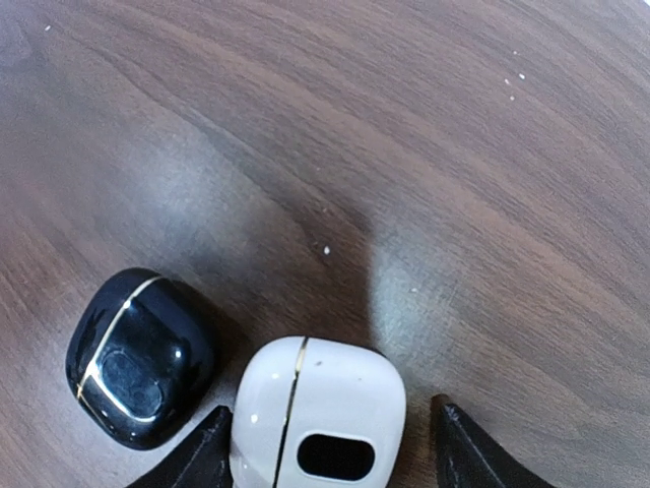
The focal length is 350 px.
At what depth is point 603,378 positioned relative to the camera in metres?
0.094

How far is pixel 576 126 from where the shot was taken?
0.355ft

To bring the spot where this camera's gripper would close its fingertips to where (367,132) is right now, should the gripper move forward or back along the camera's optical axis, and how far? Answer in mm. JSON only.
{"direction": "forward", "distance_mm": 18}

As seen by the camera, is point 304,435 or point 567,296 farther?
point 567,296

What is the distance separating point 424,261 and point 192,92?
0.337 ft

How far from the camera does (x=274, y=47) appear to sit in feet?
0.381

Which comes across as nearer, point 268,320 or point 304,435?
point 304,435

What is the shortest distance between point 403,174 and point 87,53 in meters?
0.159

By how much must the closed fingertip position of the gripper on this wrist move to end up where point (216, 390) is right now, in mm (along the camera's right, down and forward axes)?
(-38, -7, 7)

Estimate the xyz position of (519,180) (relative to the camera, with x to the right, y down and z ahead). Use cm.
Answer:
(6.6, -2.1, 10.6)

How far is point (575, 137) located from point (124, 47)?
0.197 m

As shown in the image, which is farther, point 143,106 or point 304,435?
point 143,106

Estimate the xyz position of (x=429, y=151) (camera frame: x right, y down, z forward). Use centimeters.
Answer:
(3.3, -3.0, 10.8)

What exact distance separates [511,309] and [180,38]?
0.165 meters

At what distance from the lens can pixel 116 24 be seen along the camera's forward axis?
0.124 meters

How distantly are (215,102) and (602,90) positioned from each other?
16.5cm

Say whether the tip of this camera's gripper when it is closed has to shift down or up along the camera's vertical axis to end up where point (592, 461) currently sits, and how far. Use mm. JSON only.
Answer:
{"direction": "down", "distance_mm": 33}

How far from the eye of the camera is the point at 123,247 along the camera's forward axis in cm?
10.7

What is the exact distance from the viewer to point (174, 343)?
0.082 metres

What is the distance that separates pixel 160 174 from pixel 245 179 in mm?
32

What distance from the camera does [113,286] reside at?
0.279 ft

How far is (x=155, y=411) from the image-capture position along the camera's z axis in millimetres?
78

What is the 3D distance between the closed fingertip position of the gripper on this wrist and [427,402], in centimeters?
2.9

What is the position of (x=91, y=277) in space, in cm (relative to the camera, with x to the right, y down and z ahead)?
(-8.8, 1.3, 10.6)

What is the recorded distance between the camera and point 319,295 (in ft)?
0.338
